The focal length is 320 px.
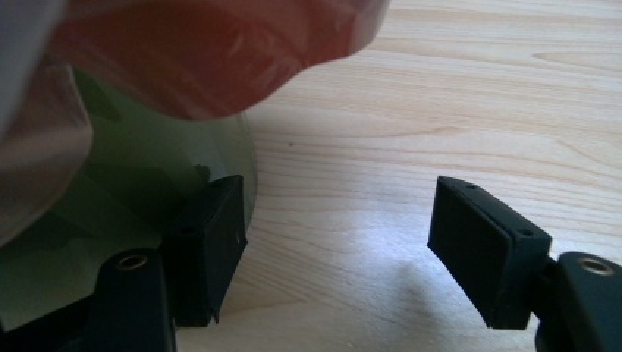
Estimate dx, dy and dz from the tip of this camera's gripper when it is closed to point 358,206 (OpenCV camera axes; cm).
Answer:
(1.2, 0.5, 2.8)

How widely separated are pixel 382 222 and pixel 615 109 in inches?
5.11

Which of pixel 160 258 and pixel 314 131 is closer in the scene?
pixel 160 258

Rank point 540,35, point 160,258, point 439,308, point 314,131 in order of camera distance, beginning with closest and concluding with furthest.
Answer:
1. point 160,258
2. point 439,308
3. point 314,131
4. point 540,35

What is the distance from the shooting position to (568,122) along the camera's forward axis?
6.00 inches

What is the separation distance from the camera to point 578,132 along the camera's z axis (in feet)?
0.49

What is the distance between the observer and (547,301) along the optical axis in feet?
0.20

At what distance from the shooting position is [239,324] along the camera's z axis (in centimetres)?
11.9

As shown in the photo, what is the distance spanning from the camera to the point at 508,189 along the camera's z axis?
13.7cm

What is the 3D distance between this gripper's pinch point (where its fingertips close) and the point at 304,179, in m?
0.04

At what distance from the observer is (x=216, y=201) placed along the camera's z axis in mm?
81

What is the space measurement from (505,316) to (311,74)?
0.515 feet

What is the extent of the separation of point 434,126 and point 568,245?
0.07 metres

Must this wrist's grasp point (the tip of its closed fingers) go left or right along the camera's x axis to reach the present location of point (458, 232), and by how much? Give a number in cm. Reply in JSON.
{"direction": "right", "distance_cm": 3.0}

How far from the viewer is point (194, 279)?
2.66 inches

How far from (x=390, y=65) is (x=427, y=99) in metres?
0.03

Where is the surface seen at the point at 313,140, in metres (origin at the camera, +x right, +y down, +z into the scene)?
(0.002, -0.019, 0.162)

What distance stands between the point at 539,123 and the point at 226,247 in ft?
0.52

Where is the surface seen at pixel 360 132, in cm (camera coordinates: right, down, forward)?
(2.5, -2.2, 16.2)

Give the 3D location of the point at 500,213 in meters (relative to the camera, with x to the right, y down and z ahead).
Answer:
(0.045, 0.008, 0.074)

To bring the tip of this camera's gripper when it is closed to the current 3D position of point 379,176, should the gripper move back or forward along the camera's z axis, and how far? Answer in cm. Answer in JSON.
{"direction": "forward", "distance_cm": 3.4}

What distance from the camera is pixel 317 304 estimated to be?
0.393ft

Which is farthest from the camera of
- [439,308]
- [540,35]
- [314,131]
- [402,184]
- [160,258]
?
[540,35]

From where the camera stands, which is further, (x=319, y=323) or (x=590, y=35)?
(x=590, y=35)

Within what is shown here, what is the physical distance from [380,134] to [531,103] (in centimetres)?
7.9

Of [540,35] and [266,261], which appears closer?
[266,261]

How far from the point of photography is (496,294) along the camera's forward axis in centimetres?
6.9
